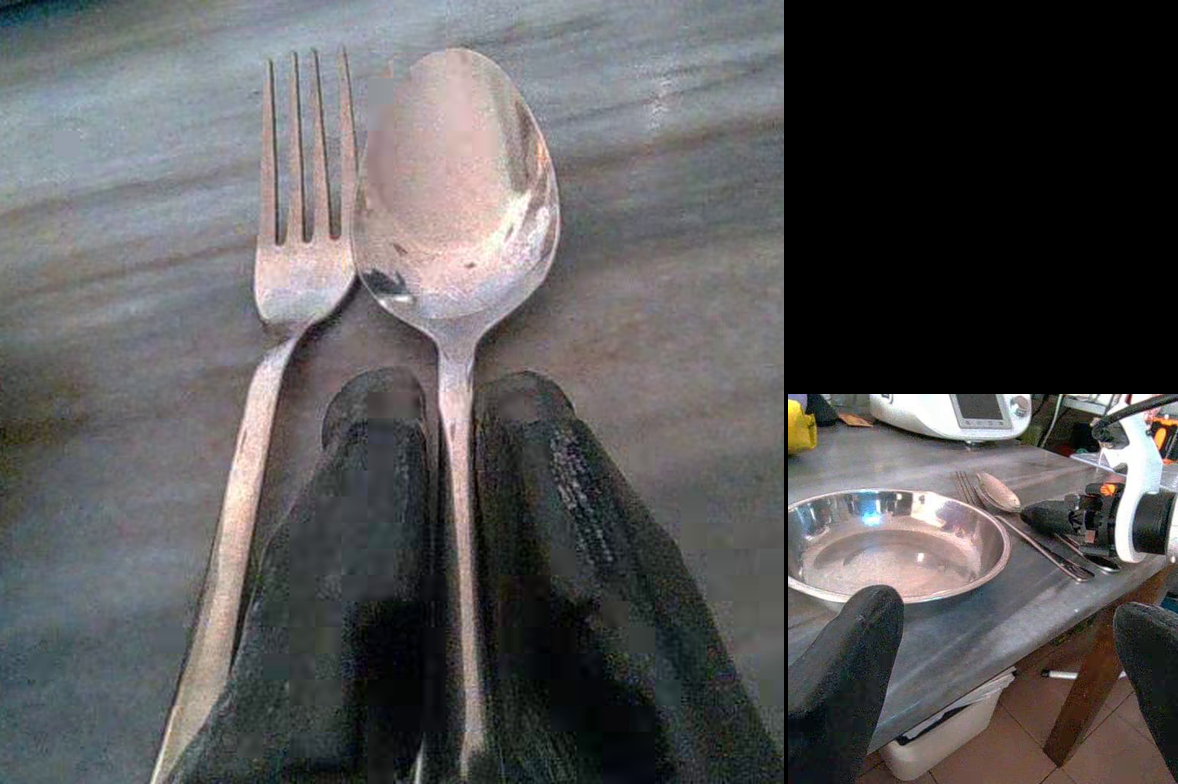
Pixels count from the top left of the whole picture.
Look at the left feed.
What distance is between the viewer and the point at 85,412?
0.114 meters

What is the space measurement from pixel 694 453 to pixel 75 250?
0.129 meters

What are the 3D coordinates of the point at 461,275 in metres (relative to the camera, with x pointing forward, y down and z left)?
(0.122, -0.022, -0.013)

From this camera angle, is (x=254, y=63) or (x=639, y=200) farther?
(x=254, y=63)

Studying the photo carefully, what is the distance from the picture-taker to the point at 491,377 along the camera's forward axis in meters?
0.110

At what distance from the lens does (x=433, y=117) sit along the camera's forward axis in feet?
0.429

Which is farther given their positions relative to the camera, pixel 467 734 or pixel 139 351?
pixel 139 351

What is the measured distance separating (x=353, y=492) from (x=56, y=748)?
48mm

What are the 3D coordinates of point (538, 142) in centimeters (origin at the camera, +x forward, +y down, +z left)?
(12.9, -4.9, -2.9)

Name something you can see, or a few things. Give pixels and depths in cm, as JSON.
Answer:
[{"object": "spoon", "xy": [456, 186], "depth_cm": 12.8}, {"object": "fork", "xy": [297, 227], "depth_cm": 13.1}]

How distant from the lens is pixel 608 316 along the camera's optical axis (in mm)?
108

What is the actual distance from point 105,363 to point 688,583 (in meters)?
0.101

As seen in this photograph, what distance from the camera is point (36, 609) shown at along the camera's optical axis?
3.61 inches

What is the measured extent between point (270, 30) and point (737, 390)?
182 millimetres

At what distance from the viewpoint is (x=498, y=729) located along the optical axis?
7.1cm

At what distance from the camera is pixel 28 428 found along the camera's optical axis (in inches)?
4.46

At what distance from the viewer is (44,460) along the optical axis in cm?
10.8
